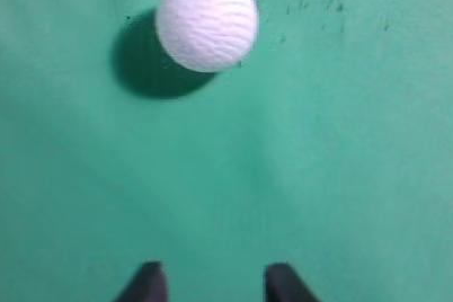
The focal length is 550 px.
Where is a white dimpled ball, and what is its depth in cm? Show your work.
Pixel: (207, 15)
Edge pixels: (162, 0), (253, 41)
Apparent size = √((253 - 162)² + (41 - 0)²) = 100 px
Actual size ≈ 3.8 cm
Depth = focal length · actual size / apparent size = 550 · 3.8 / 100 = 20.9 cm
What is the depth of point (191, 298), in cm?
22.9
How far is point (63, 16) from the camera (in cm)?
24.6
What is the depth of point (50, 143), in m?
0.237
